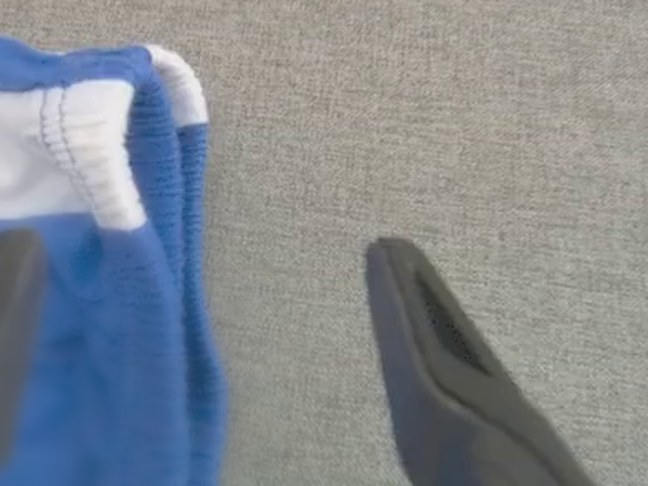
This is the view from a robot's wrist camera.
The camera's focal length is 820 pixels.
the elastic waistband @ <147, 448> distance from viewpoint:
0.143 metres
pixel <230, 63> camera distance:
0.201 metres
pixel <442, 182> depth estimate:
0.195 metres
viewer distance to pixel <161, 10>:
0.206 metres
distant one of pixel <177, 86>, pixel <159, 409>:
pixel <177, 86>
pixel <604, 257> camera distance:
0.193 metres
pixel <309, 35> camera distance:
0.206 metres
